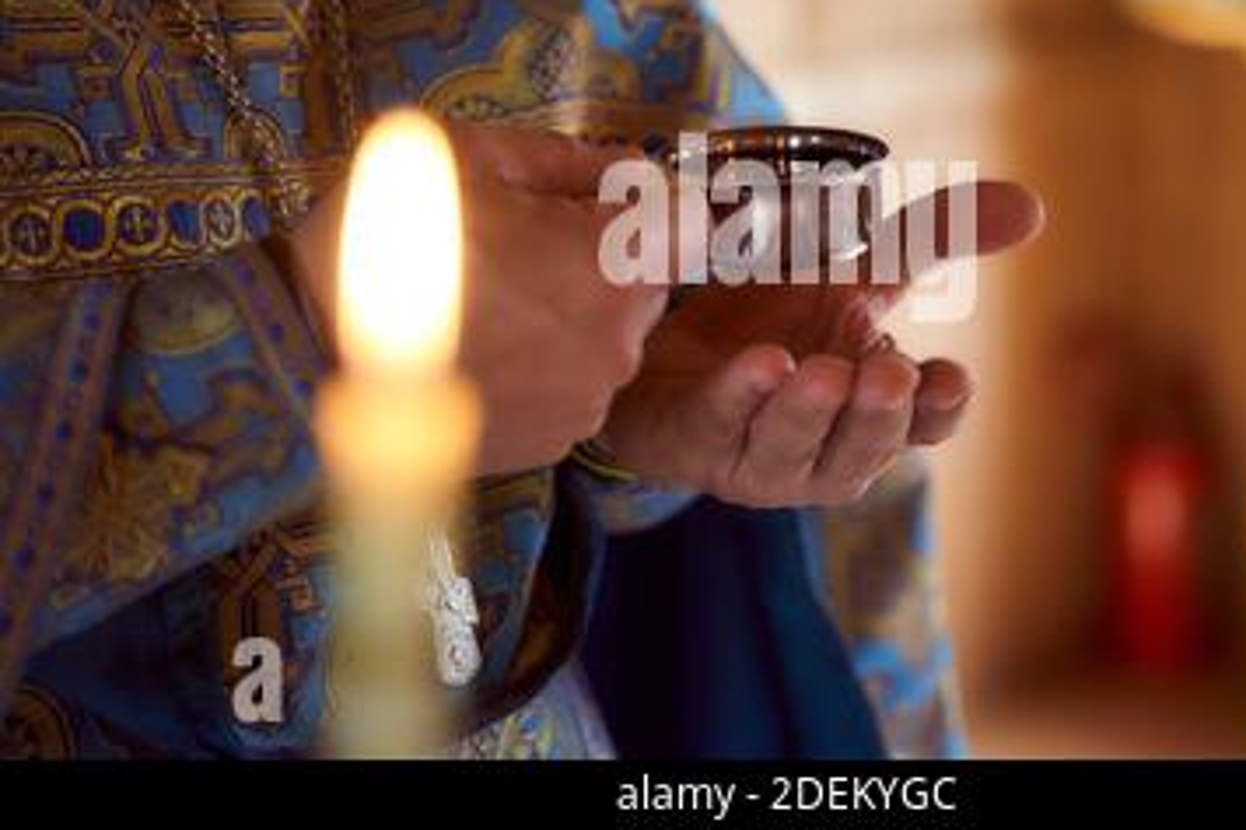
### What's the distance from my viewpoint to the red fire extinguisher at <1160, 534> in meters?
About 4.63 meters.

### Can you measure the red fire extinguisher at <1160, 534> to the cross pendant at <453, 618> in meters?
About 3.18 meters.

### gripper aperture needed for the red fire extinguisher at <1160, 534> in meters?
About 0.12 meters.

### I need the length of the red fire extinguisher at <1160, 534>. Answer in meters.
About 0.36 meters.

